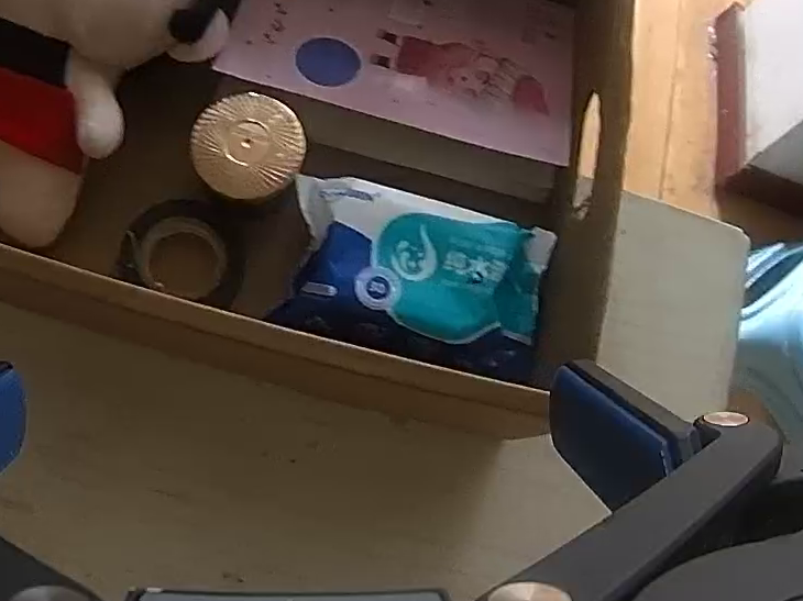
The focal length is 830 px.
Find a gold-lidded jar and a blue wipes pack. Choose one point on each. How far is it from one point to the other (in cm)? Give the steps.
Gold-lidded jar: pixel (246, 141), depth ≈ 40.1 cm
Blue wipes pack: pixel (430, 290), depth ≈ 36.8 cm
Gap in the image plane ≈ 10.8 cm
Depth gap = 40.1 − 36.8 = 3.3 cm
Distance = √(gap in the image plane² + depth gap²) = √(10.8² + 3.3²) = 11.3 cm
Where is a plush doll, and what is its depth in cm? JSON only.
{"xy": [67, 17], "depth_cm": 37.8}
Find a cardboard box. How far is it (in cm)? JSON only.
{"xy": [76, 274], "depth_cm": 30.9}
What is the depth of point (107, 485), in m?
0.386
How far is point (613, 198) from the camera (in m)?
0.334
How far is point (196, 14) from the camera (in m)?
0.396
